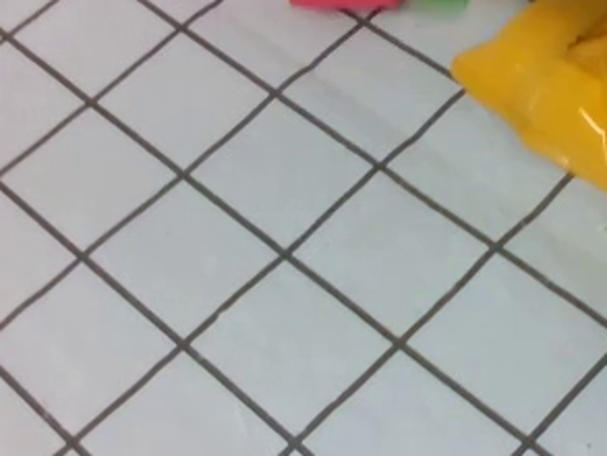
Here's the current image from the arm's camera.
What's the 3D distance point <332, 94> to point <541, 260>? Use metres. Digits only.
0.095
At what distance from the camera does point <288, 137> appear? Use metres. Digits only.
0.399
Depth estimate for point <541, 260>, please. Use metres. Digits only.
0.350
